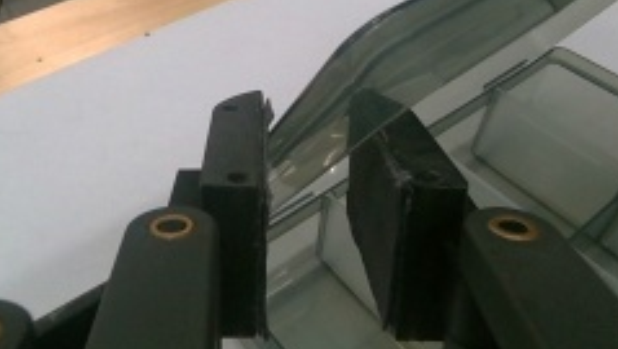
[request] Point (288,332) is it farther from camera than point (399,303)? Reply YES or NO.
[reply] YES
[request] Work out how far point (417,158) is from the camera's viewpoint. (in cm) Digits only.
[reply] 8.5
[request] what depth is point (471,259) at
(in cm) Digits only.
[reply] 7.1
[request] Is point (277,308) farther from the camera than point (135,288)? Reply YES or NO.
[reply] YES
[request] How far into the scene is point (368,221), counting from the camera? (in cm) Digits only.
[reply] 9.2
